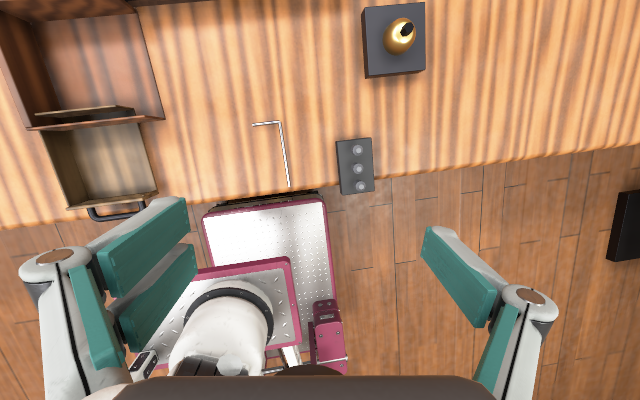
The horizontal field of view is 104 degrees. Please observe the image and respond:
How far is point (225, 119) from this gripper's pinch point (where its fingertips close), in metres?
0.43

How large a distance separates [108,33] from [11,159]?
0.30m

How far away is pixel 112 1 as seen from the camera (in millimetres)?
380

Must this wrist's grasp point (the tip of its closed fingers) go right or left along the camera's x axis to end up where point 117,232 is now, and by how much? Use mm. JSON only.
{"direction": "left", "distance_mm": 64}

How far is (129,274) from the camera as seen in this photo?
8.6 cm

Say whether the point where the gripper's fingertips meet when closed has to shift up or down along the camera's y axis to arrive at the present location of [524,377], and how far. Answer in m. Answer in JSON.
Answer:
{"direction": "down", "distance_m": 0.024}

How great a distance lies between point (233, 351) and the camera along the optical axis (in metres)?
0.39

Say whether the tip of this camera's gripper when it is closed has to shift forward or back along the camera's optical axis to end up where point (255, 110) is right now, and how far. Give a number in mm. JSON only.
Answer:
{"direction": "forward", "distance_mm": 349}

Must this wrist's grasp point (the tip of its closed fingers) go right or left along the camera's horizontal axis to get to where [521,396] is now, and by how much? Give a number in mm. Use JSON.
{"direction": "right", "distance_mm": 52}

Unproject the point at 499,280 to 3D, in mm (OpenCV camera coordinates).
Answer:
(65, 29, 91)

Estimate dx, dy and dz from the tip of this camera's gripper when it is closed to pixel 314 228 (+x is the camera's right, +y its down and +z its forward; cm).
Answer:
(-1.9, 10.5, 96.6)

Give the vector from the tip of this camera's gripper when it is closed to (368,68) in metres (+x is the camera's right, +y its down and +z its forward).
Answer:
(0.094, -0.261, 0.325)

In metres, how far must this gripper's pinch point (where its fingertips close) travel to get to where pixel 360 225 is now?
1.27

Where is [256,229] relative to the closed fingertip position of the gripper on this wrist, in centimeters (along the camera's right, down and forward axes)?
(-26.8, 10.7, 94.1)

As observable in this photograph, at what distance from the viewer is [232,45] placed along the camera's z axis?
1.475 ft

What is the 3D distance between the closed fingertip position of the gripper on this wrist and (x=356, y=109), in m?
0.43

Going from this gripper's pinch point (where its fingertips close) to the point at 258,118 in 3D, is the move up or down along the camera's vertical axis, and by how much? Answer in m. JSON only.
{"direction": "up", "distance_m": 0.179}

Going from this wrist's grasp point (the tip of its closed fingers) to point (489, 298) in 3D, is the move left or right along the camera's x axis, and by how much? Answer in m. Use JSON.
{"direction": "right", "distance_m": 0.065}

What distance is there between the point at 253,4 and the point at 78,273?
521 millimetres

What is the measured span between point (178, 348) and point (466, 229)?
4.941 feet
